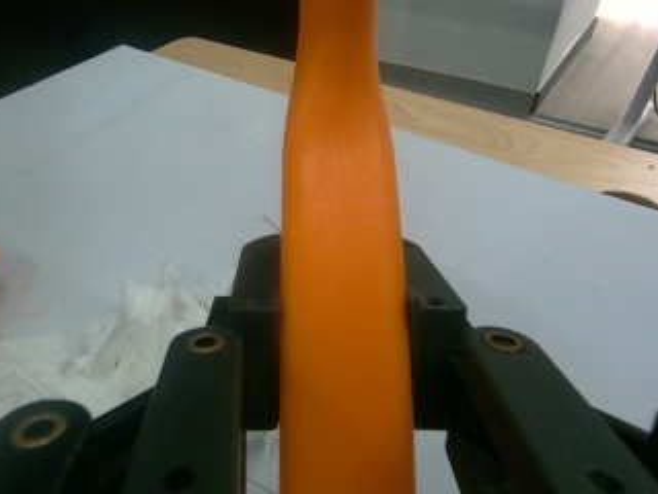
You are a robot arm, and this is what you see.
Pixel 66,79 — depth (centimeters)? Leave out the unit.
45.1
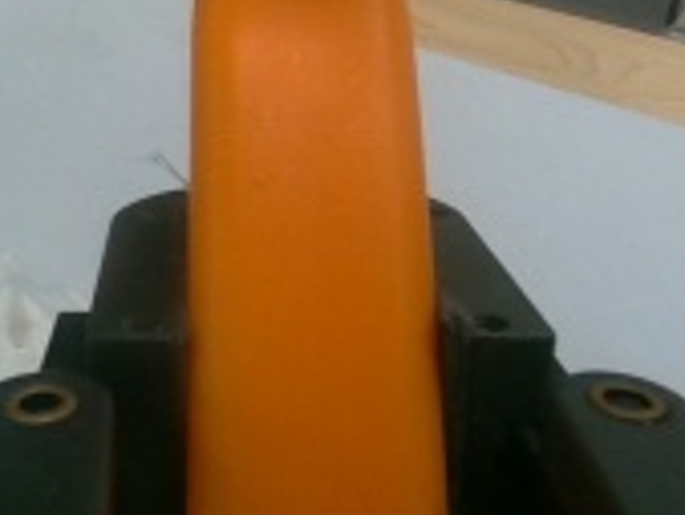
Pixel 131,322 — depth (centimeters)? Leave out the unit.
7.7
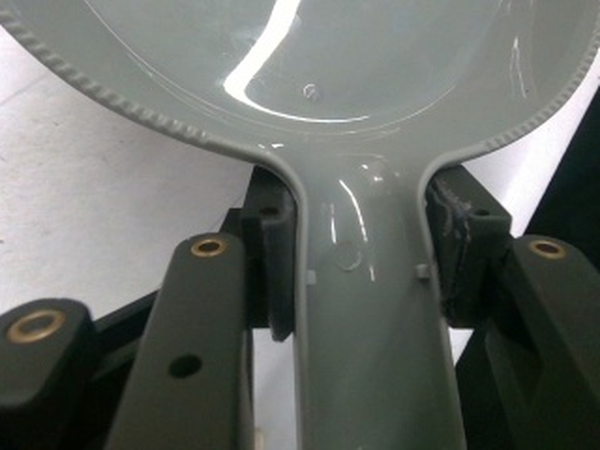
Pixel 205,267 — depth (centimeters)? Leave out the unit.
7.4
